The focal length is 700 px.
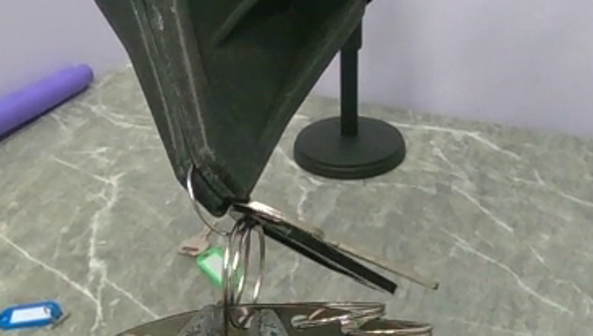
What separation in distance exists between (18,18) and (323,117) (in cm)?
36.5

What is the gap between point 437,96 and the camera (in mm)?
812

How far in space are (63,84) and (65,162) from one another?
16.7cm

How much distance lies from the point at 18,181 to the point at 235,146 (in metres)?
0.605

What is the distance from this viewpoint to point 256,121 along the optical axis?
0.153 metres

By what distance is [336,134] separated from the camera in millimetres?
713

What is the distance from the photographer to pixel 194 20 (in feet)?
0.508

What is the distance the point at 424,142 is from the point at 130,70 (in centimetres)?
42.3

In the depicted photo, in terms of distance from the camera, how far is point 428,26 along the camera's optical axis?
0.779 m

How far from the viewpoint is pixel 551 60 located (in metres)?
0.738

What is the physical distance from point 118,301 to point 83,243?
0.091 metres

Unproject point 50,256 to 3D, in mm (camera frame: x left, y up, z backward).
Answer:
(208, -74, -575)

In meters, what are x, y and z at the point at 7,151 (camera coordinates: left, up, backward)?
(0.315, 0.018, -0.749)

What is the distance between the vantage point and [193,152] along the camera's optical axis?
0.456 ft

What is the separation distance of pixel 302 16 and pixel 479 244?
423 millimetres

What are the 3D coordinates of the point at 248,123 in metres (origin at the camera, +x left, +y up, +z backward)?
(0.011, 0.009, -0.151)

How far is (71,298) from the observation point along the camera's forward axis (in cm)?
52.5

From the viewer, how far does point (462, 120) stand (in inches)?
29.95
